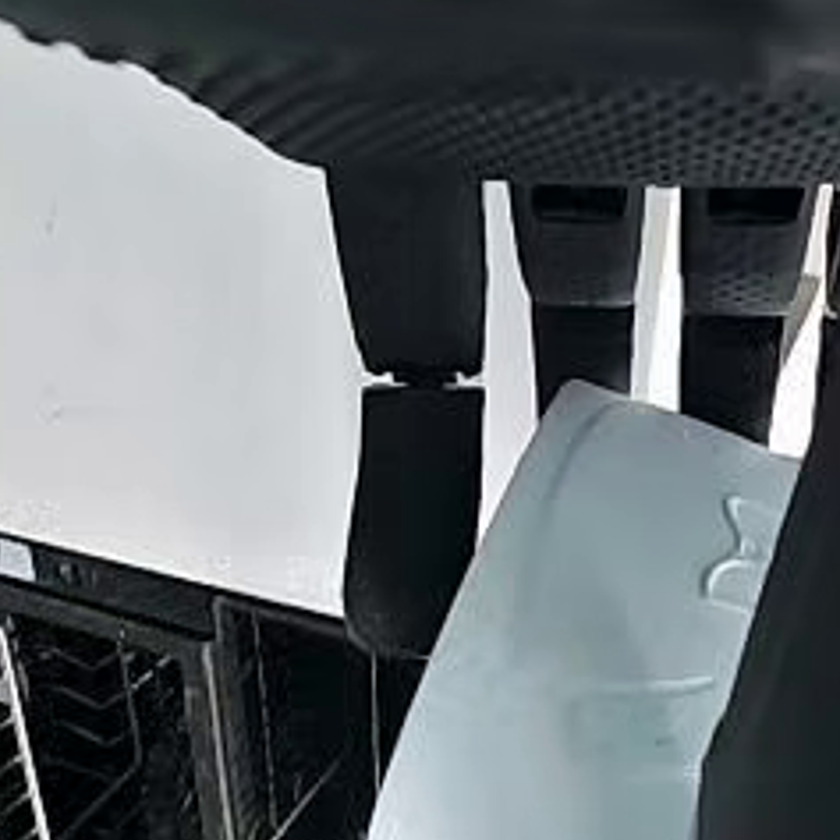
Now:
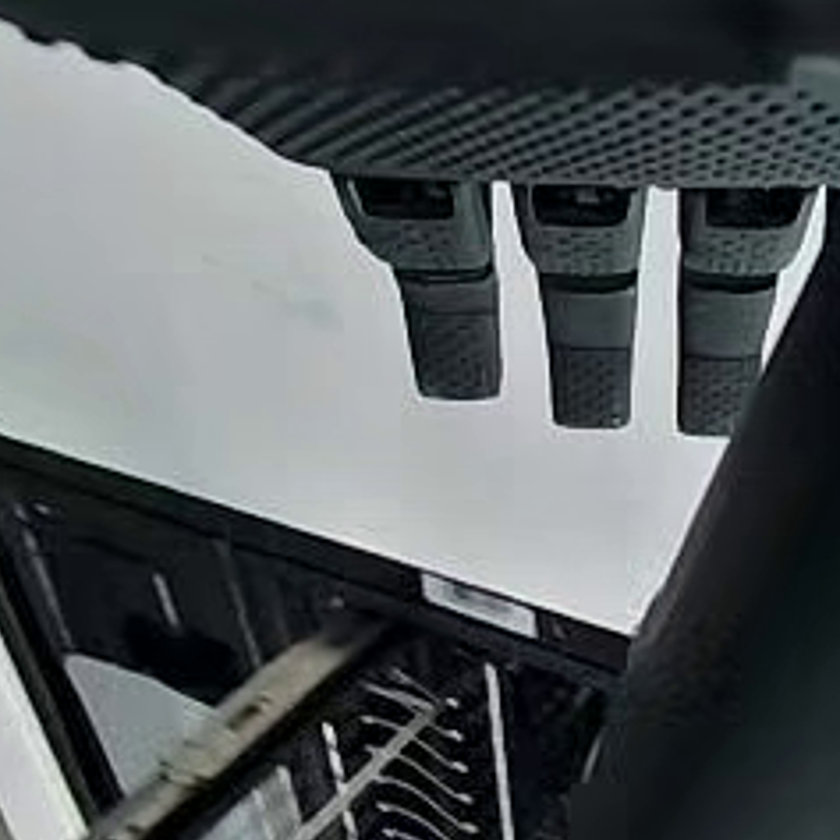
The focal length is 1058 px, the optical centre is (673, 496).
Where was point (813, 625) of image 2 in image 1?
on the gripper
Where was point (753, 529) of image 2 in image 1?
on the gripper
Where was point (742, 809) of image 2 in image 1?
on the gripper
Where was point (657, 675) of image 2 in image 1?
on the gripper
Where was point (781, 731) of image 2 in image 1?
on the gripper
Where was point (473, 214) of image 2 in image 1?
moved
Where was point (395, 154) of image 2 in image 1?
on the gripper
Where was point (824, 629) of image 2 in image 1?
on the gripper
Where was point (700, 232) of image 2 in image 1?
on the gripper
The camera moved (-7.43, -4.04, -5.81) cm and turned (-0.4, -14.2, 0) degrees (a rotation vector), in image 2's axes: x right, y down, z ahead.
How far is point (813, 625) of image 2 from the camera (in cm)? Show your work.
Same point in image 1: it moves with the camera, so can't triangulate
Depth: about 5.6 cm
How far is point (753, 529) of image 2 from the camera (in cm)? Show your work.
Same point in image 1: it moves with the camera, so can't triangulate
Depth: about 5.9 cm
